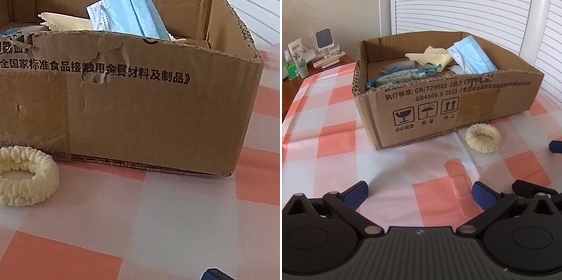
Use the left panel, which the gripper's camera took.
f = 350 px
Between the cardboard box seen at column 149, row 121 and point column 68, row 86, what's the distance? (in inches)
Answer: 1.8 in.
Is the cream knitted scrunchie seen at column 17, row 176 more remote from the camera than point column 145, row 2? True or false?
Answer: False.
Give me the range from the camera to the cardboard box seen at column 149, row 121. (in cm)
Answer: 18.9 cm.
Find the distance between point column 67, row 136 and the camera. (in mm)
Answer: 199 mm.
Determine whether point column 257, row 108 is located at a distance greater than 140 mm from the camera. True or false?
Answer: True.
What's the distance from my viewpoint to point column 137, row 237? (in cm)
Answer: 17.2 cm.
